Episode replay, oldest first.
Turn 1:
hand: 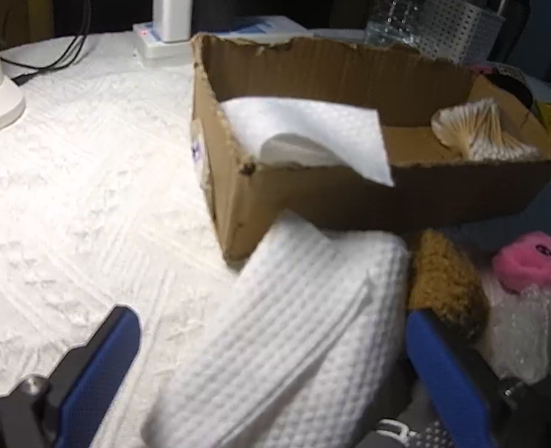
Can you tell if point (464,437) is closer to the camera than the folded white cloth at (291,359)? yes
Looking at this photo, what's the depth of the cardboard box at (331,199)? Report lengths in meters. Somewhere near 0.149 m.
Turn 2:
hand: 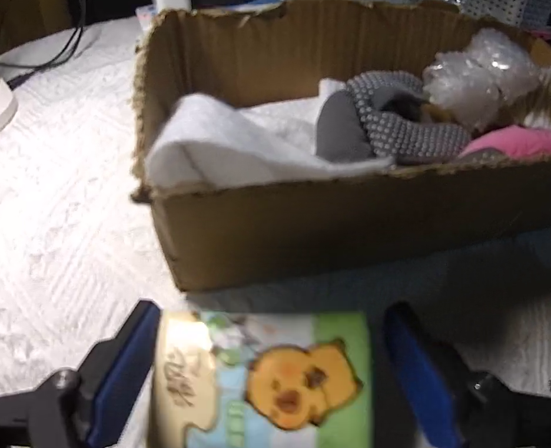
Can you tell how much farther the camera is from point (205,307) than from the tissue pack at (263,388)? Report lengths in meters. Depth difference is 0.048 m.
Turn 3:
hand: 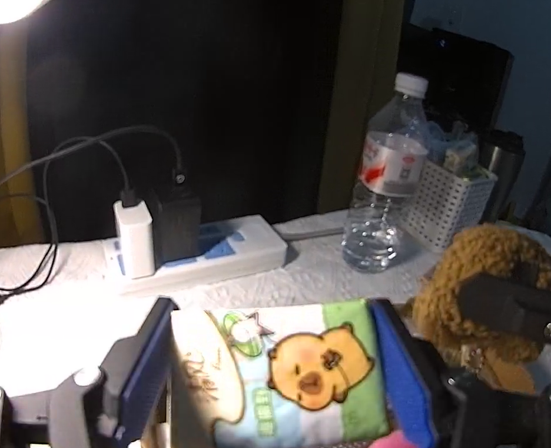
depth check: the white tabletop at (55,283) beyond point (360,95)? no
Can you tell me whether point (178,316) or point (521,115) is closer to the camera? Pretty sure it's point (178,316).
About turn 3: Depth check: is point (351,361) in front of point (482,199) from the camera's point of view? yes
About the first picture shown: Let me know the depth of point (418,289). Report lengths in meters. Maybe 0.132 m.
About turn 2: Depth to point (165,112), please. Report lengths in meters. Roughly 0.137 m from the viewpoint.
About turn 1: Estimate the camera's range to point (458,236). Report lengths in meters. Its depth is about 0.221 m.
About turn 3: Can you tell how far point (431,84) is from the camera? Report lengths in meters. About 1.656 m.
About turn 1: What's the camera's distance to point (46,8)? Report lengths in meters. That's 0.358 m.
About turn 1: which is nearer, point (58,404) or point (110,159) Point (58,404) is closer.
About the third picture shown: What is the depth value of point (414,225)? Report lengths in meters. 0.497 m from the camera.
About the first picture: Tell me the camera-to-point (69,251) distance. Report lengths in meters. Close to 0.157 m.
